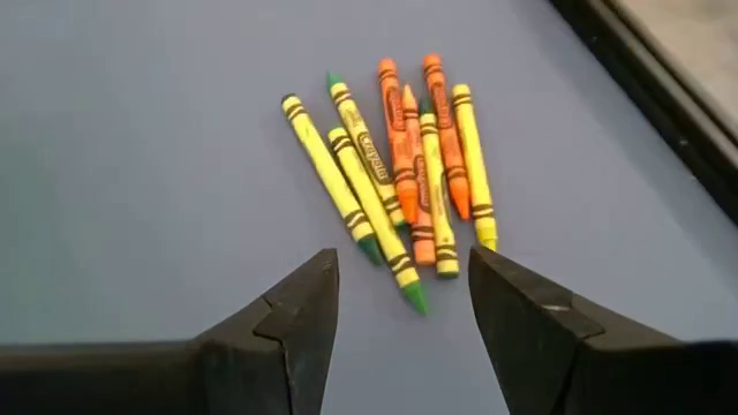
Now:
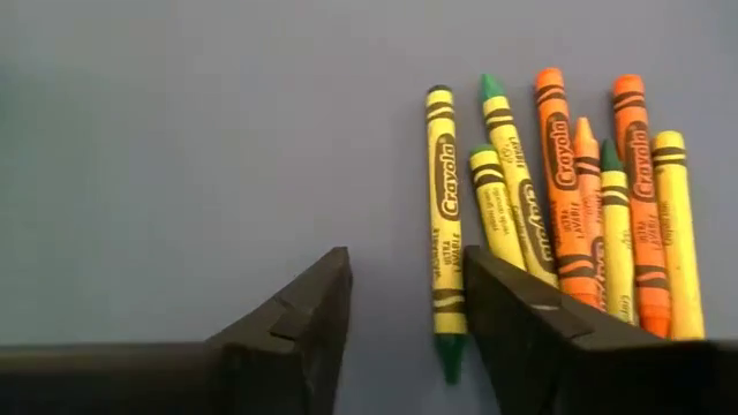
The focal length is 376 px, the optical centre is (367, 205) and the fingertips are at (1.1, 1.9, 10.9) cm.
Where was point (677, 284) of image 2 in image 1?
[472, 175]
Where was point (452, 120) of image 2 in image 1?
[307, 113]
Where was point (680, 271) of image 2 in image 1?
[474, 167]
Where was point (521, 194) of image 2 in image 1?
[359, 142]
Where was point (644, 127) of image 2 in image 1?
[441, 84]
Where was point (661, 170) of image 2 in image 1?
[458, 108]
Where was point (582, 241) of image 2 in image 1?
[408, 160]
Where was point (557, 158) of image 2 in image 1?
[394, 113]
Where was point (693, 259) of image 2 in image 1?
[481, 160]
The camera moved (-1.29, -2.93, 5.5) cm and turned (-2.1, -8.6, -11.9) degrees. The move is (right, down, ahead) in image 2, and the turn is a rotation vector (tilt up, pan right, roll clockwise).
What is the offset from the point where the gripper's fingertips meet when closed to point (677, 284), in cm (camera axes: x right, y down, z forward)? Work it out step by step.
In image 1: (472, 175)
Lens distortion: small
With the camera's turn undone = (472, 175) rotated by (2.1, 8.6, 11.9) degrees = (542, 189)
Parallax in x = 542 - 677 = -135 px
Pixels from centre = 542 - 367 = 175 px
Depth = (focal length · move right - pixels from centre · move ahead) / parallax = (376 · (-1.29) - 175 · 5.5) / (-135) = (-485.04 - 962.5) / (-135) = -1447.54 / (-135) = 10.7 cm
Right of the camera = (x - centre x) · depth / focal length = (677 - 367) · 10.7 / 376 = 8.8 cm
Down from the camera = (y - centre y) · depth / focal length = (284 - 205) · 10.7 / 376 = 2.2 cm
From the fingertips = (right, down, depth) - fingertips = (8.8, 2.2, 10.7) - (1.1, 1.9, 10.9) = (7.7, 0.3, -0.2) cm
Between the fingers? no
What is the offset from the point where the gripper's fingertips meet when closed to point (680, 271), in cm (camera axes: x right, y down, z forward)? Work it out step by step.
In image 1: (474, 167)
Lens distortion: small
With the camera's turn undone = (474, 167) rotated by (2.1, 8.6, 11.9) degrees = (546, 181)
Parallax in x = 546 - 680 = -134 px
Pixels from centre = 546 - 367 = 179 px
Depth = (focal length · move right - pixels from centre · move ahead) / parallax = (376 · (-1.29) - 179 · 5.5) / (-134) = (-485.04 - 984.5) / (-134) = -1469.54 / (-134) = 11.0 cm
Right of the camera ≈ 9.3 cm
Down from the camera ≈ 2.0 cm
From the fingertips = (right, down, depth) - fingertips = (9.3, 2.0, 11.0) - (1.1, 1.9, 10.9) = (8.2, 0.1, 0.1) cm
Between the fingers? no
